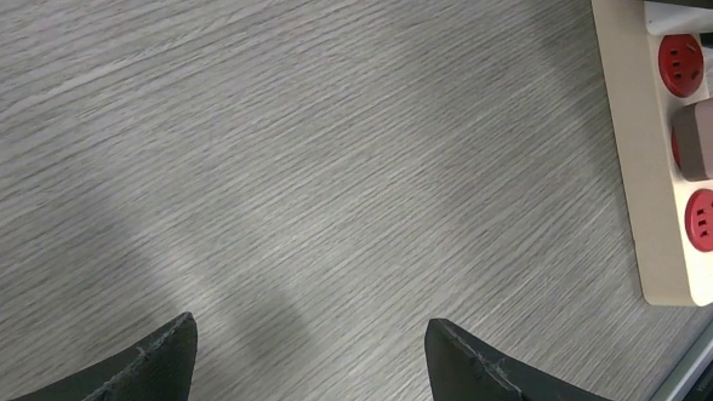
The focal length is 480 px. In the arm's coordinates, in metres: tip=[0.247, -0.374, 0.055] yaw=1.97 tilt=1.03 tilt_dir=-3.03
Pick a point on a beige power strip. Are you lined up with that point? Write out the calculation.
Beige power strip: pixel (677, 271)
Spot straight below the gripper: (271, 326)
Error right in the picture ≈ 0.241 m
Error up in the picture ≈ 0.029 m
Picture right, in the arm's axes = (cos(yaw), sin(yaw)) = (cos(1.97), sin(1.97)) = (-0.389, 0.921)
Picture up, in the arm's axes = (-sin(yaw), cos(yaw)) = (-0.921, -0.389)
Move = error right × picture right + error up × picture up = 0.241 × (-0.389, 0.921) + 0.029 × (-0.921, -0.389) = (-0.120, 0.211) m
Goal = tip + move = (0.247, -0.374) + (-0.120, 0.211) = (0.127, -0.163) m
Distance to move = √((-0.120)² + 0.211²) = 0.243 m
Lined up (within 0.02 m)? 0.243 ≥ 0.02, so no
